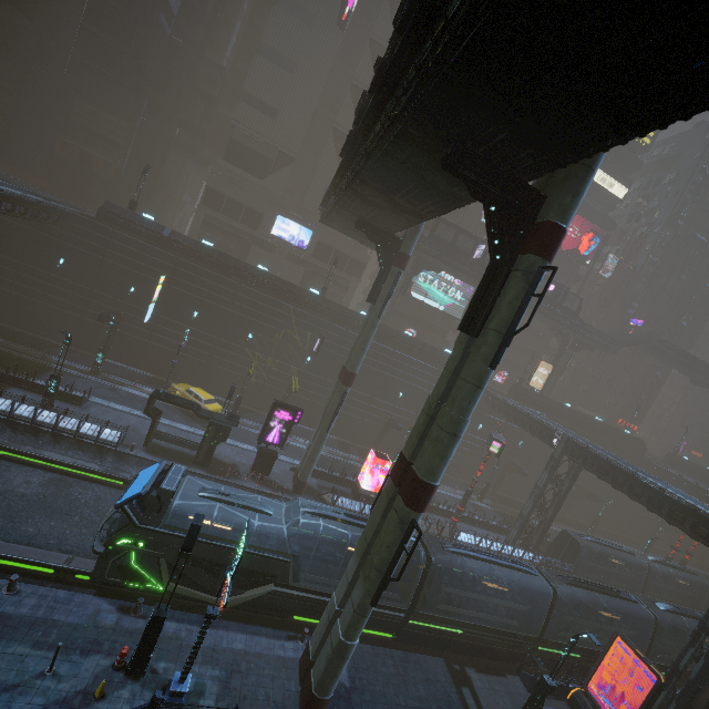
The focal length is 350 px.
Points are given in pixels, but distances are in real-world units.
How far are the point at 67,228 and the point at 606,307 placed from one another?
72.6 m

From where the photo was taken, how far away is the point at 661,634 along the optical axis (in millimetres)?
22219

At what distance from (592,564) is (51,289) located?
52764 mm

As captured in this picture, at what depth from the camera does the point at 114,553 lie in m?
13.9

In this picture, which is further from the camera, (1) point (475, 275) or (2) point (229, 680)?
(1) point (475, 275)

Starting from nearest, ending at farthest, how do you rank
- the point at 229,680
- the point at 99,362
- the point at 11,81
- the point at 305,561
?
the point at 229,680 → the point at 305,561 → the point at 99,362 → the point at 11,81

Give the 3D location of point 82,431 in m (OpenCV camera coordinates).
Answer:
(-17.19, 4.87, 22.41)

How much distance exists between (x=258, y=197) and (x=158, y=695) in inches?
1944

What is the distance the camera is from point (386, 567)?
1213 cm

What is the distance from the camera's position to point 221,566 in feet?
49.2

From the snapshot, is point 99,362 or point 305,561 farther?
point 99,362

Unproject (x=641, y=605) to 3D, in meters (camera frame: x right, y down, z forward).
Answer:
(18.18, 15.87, 22.42)

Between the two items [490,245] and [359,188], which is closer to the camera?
[490,245]

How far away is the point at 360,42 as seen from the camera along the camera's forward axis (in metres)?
46.5

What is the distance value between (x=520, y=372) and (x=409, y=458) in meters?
51.7

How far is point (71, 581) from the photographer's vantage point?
49.3ft

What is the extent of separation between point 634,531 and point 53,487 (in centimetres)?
7120

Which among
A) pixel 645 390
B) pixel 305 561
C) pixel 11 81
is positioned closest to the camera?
pixel 305 561

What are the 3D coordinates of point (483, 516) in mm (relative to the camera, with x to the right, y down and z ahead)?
(12549, 15780, 34469)

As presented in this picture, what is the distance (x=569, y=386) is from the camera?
5925 centimetres

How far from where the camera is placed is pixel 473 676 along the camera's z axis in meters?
18.0

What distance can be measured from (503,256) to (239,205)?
4513cm

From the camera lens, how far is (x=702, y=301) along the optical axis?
194ft
